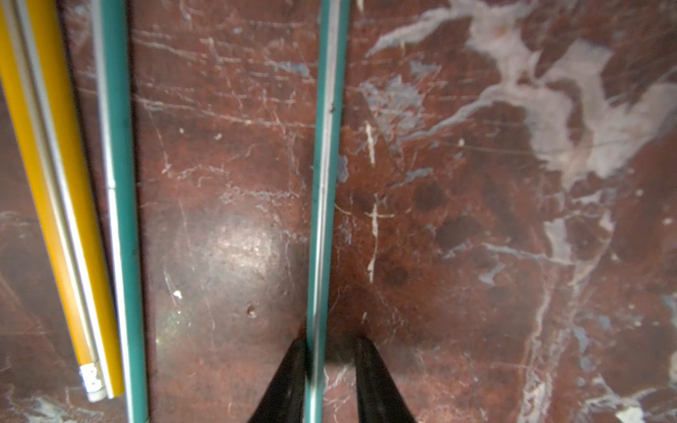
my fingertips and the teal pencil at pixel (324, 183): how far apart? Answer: The teal pencil at pixel (324, 183) is located 62 mm from the end effector's fingertips.
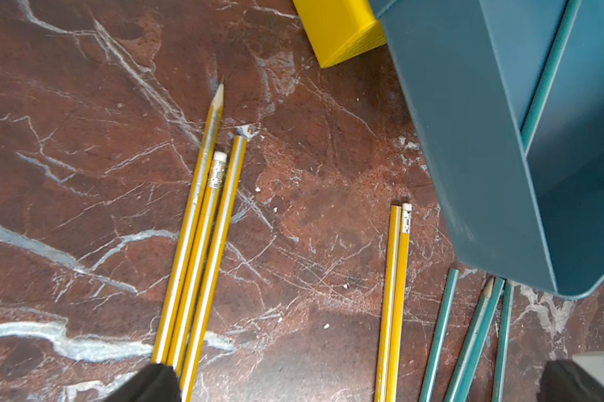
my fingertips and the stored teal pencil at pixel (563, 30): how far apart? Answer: The stored teal pencil at pixel (563, 30) is located 221 mm from the end effector's fingertips.
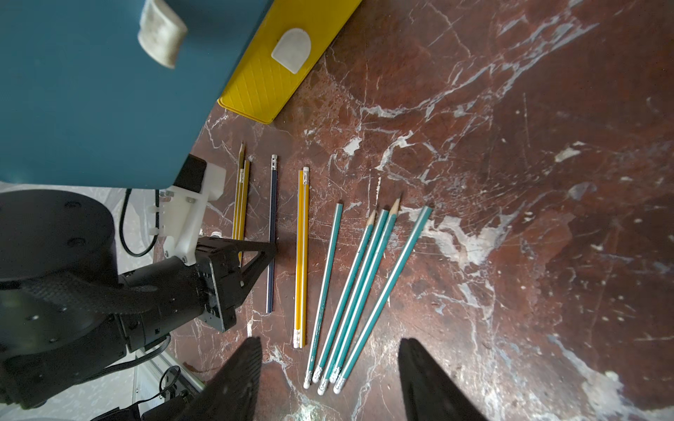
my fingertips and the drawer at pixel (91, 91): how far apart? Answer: The drawer at pixel (91, 91) is located 136 mm from the end effector's fingertips.
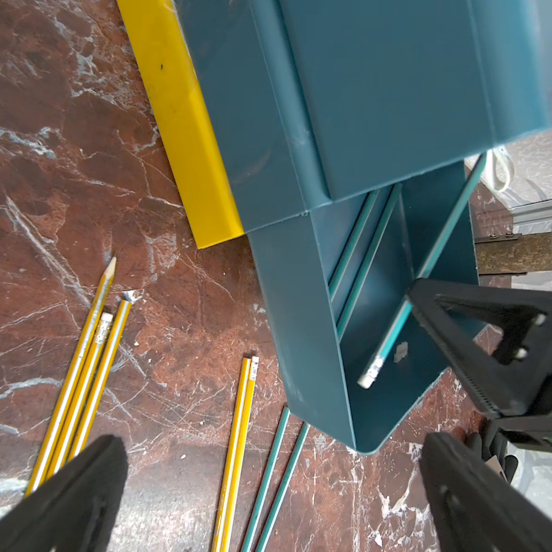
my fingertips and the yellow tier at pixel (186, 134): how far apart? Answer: The yellow tier at pixel (186, 134) is located 186 mm from the end effector's fingertips.
